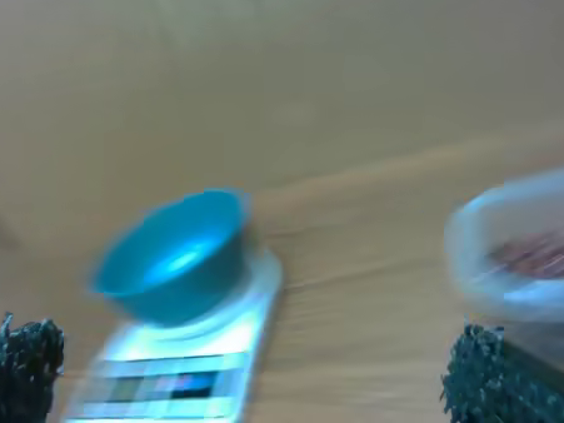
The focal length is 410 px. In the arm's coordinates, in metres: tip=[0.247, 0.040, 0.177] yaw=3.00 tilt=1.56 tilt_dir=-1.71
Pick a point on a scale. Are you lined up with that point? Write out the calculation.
Scale: pixel (173, 371)
Spot straight below the gripper: below the picture
Offset right in the picture ≈ -0.128 m
Offset up in the picture ≈ 0.180 m
Picture right, in the arm's axes = (cos(yaw), sin(yaw)) = (cos(3.00), sin(3.00)) = (-0.990, 0.141)
Picture up, in the arm's axes = (-sin(yaw), cos(yaw)) = (-0.141, -0.990)
Move = offset right · picture right + offset up · picture up = -0.128 · (-0.990, 0.141) + 0.180 · (-0.141, -0.990) = (0.101, -0.196) m
New position = tip + move = (0.247, 0.040) + (0.101, -0.196) = (0.348, -0.156) m
Length of the move = √(0.101² + (-0.196)²) = 0.220 m
Lined up (within 0.02 m)? 0.220 ≥ 0.02, so no
